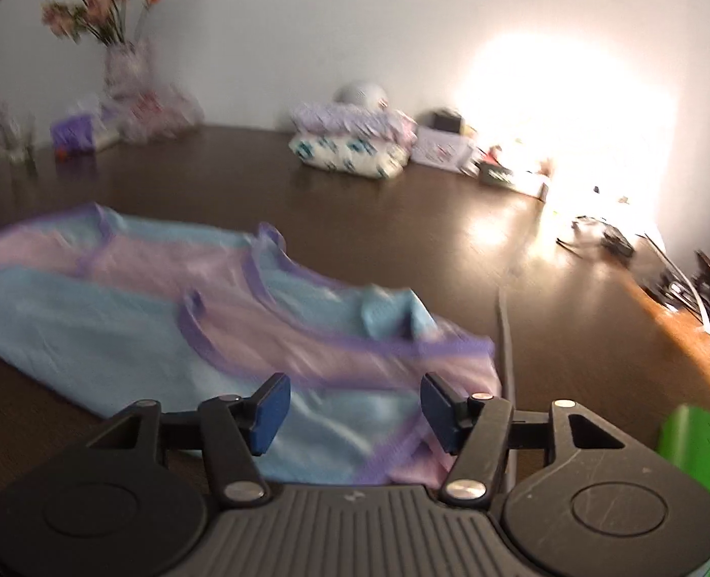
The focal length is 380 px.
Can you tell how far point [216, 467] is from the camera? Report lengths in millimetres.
roughly 62 millimetres
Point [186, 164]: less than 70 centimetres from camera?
yes
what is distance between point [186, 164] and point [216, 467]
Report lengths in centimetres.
roughly 56.5 centimetres
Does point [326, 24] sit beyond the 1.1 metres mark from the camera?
no
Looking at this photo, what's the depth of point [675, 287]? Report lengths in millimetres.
roughly 313 millimetres
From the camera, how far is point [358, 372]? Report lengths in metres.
roughly 0.207 metres
